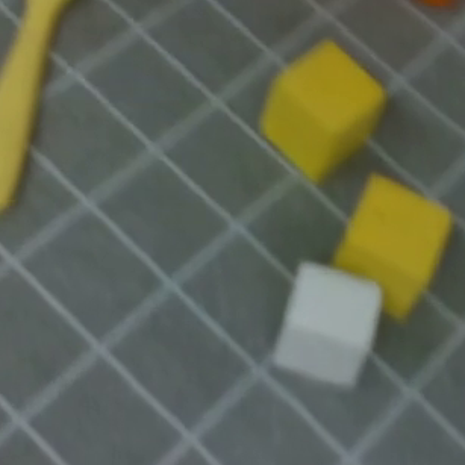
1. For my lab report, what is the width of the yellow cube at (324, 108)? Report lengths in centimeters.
About 5.0 cm.
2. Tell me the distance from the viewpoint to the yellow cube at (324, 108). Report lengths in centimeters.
It's about 38.1 cm away.
